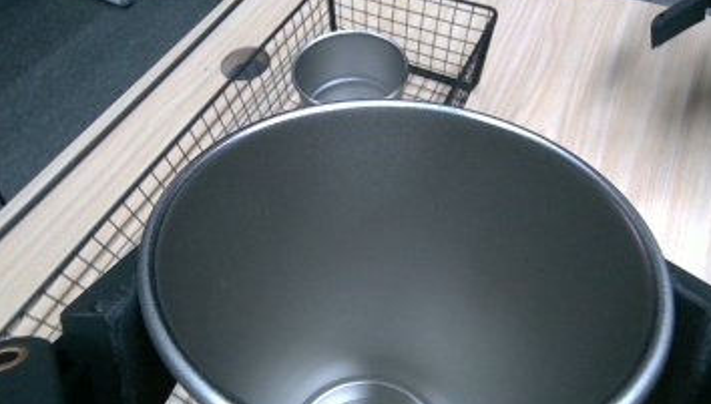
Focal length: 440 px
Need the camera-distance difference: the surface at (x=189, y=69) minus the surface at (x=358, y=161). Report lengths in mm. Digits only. 328
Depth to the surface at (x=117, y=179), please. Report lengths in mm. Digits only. 358
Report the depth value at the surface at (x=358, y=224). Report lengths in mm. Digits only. 108
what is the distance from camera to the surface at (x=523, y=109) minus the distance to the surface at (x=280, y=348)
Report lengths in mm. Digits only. 274
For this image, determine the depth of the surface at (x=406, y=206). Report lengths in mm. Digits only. 107
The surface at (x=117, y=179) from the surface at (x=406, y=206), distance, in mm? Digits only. 329
